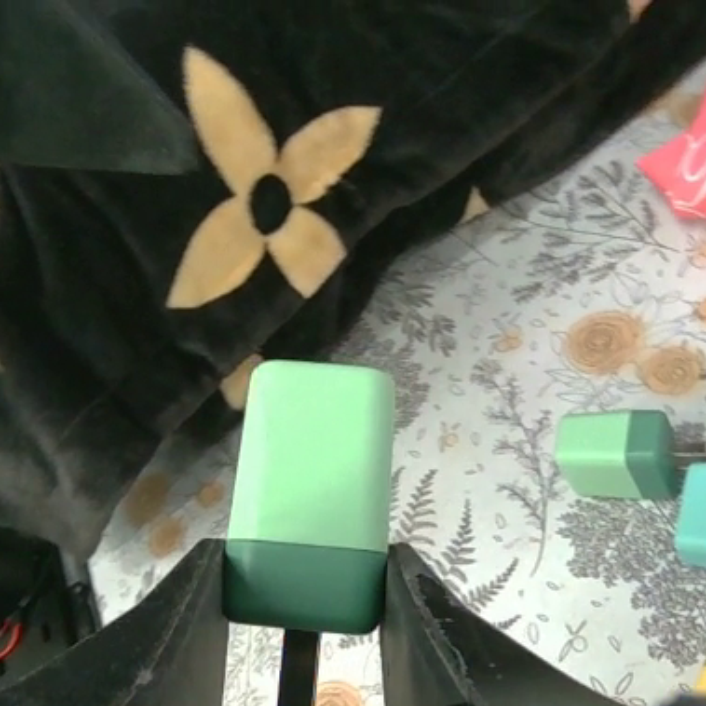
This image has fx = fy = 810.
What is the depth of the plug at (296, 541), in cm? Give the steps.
Real span: about 2.6 cm
Opposite edges: (225, 537), (387, 547)
Apparent span = sqrt((387 - 225)^2 + (547 - 537)^2) = 162 px
Distance = focal length * real span / apparent span = 810 * 2.6 / 162 = 13.0 cm
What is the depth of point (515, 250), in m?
0.48
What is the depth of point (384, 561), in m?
0.13
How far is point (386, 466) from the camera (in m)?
0.14
